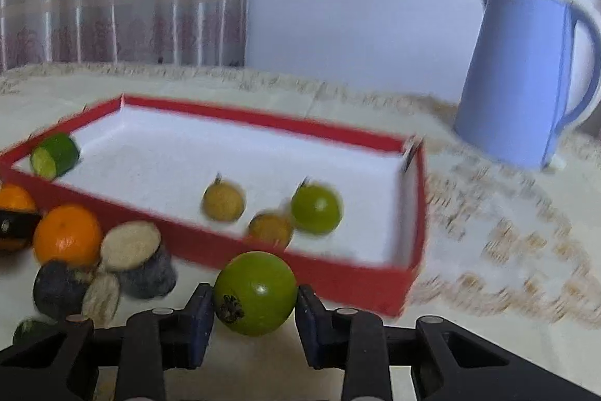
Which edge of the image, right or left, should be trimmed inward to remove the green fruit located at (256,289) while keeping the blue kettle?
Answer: Left
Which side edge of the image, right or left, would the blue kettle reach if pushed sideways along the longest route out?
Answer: Left
